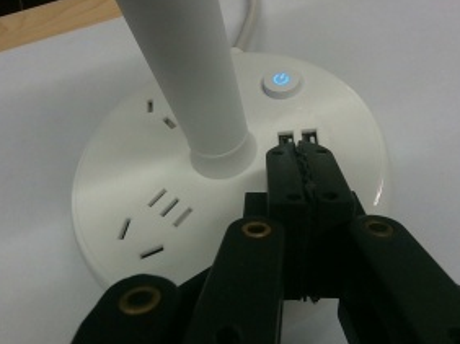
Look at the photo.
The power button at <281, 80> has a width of 0.015m.
